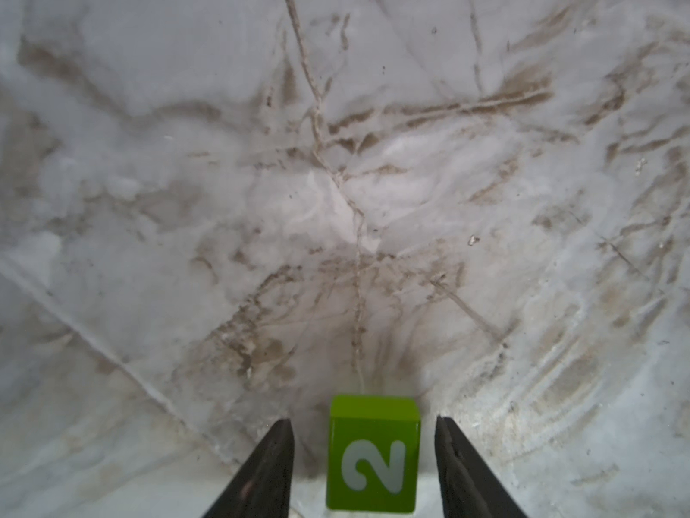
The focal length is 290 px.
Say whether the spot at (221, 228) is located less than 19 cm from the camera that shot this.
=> yes
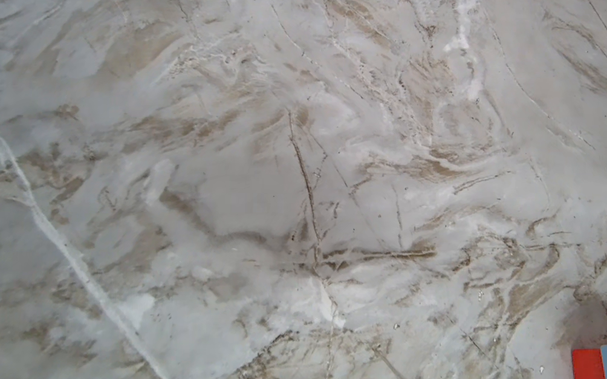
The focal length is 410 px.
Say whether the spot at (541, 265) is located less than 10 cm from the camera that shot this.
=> no
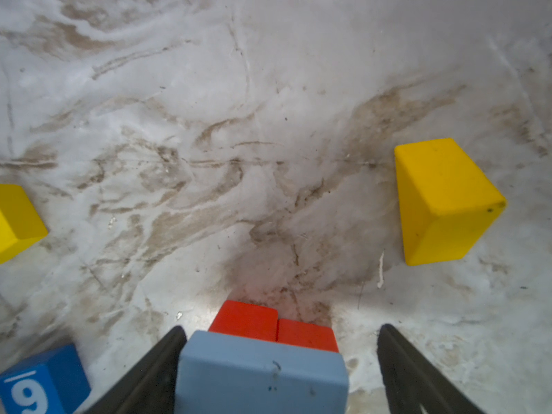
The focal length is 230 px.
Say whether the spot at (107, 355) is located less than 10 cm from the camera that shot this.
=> no
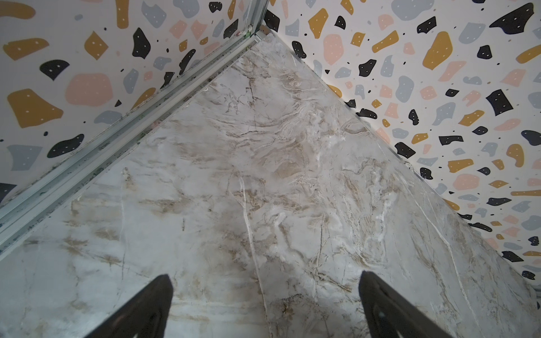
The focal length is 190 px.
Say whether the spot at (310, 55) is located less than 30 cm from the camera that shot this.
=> no
